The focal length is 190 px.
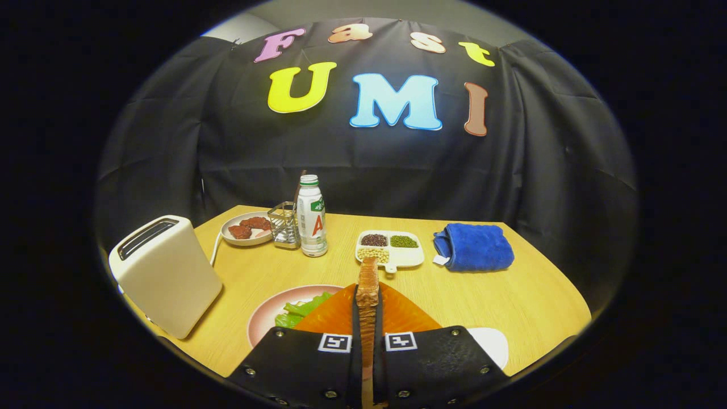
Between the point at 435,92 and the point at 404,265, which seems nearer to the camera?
the point at 404,265

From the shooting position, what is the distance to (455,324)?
220 mm

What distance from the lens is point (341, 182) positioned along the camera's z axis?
0.740m

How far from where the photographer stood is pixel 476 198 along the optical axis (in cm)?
75.3

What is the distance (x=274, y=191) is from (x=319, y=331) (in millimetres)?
807

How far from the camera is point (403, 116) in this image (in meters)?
0.639

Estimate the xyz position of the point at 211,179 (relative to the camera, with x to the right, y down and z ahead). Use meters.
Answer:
(-0.854, -0.204, 0.729)

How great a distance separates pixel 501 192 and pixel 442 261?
1.954 feet

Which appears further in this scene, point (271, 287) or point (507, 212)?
point (507, 212)

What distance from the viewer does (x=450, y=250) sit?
0.402 m

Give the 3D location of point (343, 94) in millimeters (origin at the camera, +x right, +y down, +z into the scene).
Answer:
(-105, -560, 623)

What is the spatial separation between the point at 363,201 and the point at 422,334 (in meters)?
0.715

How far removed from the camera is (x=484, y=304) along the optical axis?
25.3cm

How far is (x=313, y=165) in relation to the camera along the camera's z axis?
71.9cm

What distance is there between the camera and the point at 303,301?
0.825 feet

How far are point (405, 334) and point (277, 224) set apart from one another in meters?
0.427

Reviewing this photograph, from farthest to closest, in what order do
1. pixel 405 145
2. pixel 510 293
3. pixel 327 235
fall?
pixel 405 145 > pixel 327 235 > pixel 510 293

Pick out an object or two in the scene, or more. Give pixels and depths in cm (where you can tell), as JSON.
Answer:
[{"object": "pink plate", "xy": [267, 324], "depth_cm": 18.6}, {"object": "greens", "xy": [301, 311], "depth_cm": 21.2}, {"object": "bread slice", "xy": [368, 284]}]
